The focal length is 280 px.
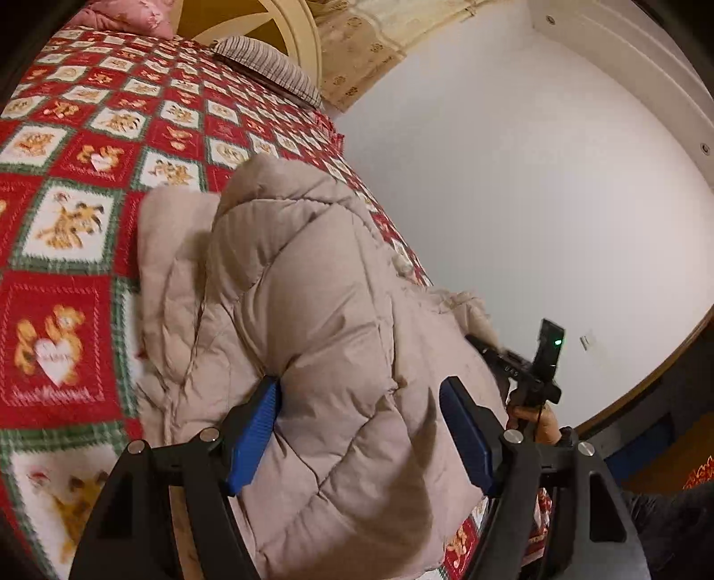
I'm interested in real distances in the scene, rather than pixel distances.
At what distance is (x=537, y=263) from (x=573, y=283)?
0.749ft

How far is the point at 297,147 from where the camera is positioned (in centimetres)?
60.2

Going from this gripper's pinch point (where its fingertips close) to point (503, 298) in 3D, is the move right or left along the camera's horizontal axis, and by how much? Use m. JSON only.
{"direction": "right", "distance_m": 0.784}

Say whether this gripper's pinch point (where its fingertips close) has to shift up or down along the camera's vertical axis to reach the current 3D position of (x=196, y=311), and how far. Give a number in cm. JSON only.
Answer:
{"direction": "up", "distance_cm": 3.5}

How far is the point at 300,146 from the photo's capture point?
62.0 cm

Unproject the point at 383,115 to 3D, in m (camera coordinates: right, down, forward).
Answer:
(0.203, -1.426, 1.654)

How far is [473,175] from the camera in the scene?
1.41 metres

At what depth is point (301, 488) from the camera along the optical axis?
108 mm

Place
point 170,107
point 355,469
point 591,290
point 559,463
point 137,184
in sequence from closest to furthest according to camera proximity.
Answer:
point 559,463, point 355,469, point 137,184, point 170,107, point 591,290

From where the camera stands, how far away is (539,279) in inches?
47.86

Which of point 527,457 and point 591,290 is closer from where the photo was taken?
point 527,457

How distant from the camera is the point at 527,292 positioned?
1254mm

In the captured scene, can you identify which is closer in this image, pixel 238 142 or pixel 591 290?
pixel 238 142

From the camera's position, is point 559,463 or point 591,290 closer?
point 559,463

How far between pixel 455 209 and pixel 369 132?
0.92 m

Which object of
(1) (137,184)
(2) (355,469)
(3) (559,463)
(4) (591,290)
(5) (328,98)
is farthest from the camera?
(5) (328,98)

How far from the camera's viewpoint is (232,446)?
0.07 m

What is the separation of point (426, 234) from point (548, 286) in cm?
76.6

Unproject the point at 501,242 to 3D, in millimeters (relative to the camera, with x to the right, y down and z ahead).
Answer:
(791, -377, 1334)

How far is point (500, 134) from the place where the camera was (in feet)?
4.25

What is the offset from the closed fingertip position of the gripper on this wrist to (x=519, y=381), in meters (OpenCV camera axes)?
(0.231, 0.064, 0.205)

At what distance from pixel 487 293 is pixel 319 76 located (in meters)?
1.56

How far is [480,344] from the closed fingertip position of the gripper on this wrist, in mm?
288

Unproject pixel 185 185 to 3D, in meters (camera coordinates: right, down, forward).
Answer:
(-0.185, -0.137, 0.239)

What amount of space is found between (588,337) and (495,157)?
1.15 m

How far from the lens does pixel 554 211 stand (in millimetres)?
1154

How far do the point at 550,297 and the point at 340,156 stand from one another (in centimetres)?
120.0
